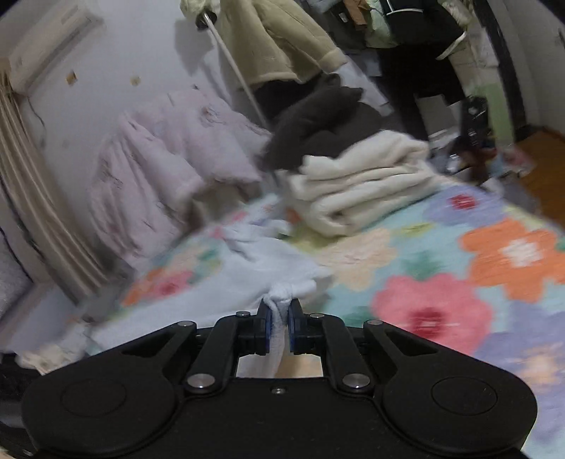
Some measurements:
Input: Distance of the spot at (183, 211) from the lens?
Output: 94.1 centimeters
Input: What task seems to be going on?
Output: A gripper appears to be picking up or folding a pale piece of cloth on a bed.
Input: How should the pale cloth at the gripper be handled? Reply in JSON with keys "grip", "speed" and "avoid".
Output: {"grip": "gentle pinch on a raised fold", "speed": "slow", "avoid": "snagging the bedding underneath"}
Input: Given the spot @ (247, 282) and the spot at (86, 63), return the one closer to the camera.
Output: the spot @ (247, 282)
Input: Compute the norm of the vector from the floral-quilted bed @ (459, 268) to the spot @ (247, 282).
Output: 34.1 centimeters
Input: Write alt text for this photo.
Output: A black gripper reaches toward pale fabric in a cluttered bedroom with clothes hanging in the background.
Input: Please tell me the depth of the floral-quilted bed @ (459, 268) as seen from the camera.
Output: 27.8 centimeters
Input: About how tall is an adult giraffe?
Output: An adult giraffe is usually about 4.3 to 5.5 metres tall.
